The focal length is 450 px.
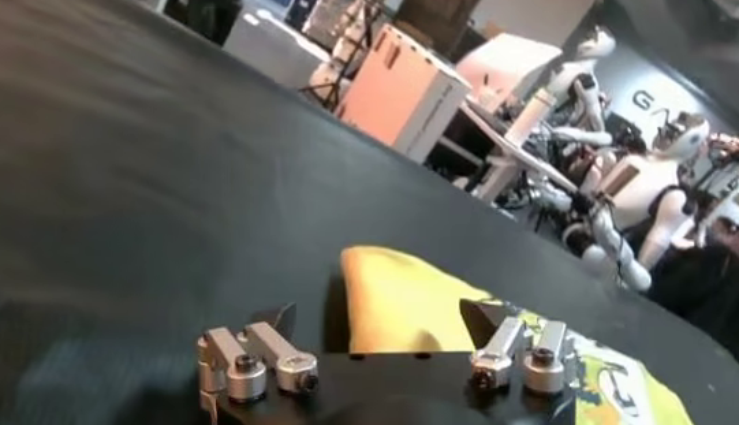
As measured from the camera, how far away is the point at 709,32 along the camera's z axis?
7083mm

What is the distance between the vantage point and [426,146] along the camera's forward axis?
1269mm

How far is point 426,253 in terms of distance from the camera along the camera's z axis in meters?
0.393

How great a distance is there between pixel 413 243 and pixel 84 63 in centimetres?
29.0

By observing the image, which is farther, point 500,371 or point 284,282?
point 284,282

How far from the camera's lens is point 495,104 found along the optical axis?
2376 mm

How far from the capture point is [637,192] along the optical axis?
1934 mm

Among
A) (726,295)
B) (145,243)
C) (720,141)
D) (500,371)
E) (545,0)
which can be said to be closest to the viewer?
(500,371)

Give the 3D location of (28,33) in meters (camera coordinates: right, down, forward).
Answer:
(-0.240, -0.125, 0.306)

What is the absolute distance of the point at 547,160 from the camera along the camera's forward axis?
2906mm

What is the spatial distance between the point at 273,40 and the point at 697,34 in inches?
269.12

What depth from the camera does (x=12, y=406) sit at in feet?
0.440

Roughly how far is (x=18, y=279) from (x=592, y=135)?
2959mm

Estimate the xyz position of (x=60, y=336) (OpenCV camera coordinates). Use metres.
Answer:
(-0.110, 0.044, 0.158)

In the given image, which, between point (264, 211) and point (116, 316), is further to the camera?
point (264, 211)

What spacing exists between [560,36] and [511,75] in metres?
6.796

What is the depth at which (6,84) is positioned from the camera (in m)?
0.250

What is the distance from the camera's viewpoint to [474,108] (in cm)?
174.4

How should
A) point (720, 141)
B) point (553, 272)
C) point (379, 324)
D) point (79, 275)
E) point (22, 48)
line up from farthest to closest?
point (720, 141)
point (553, 272)
point (22, 48)
point (379, 324)
point (79, 275)

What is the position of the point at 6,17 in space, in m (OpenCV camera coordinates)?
(-0.257, -0.138, 0.308)

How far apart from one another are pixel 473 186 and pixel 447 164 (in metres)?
1.365

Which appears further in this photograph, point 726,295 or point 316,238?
point 726,295

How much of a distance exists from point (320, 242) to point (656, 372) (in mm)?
415
